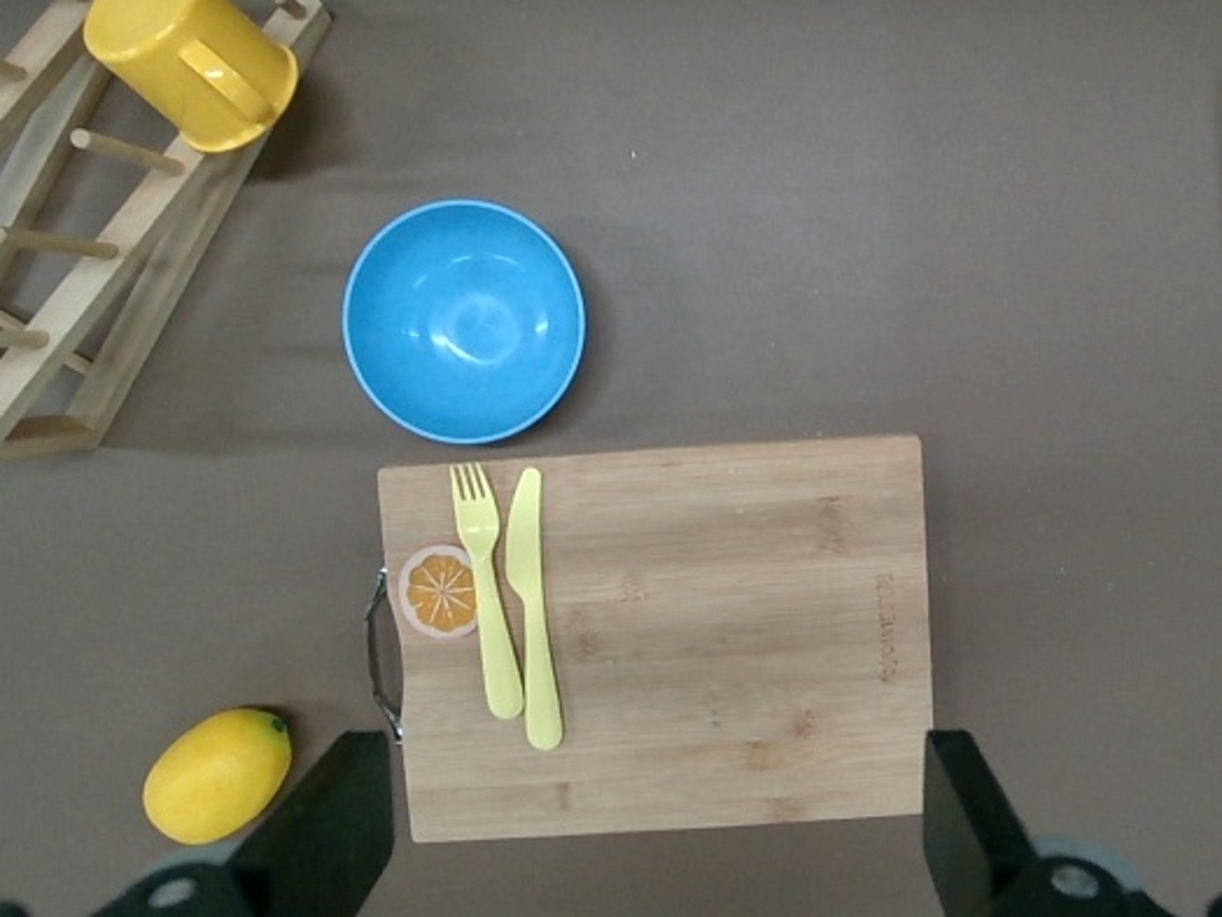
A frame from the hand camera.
Prompt: Would a photo of the blue bowl near x=462, y=316 taken from the same distance as one of the orange near x=437, y=586 show it larger?
Response: Yes.

Prompt: In the sentence 'the orange near x=437, y=586 is ___ than the blue bowl near x=462, y=316', which word makes the sentence false, smaller or bigger?
Response: Bigger.

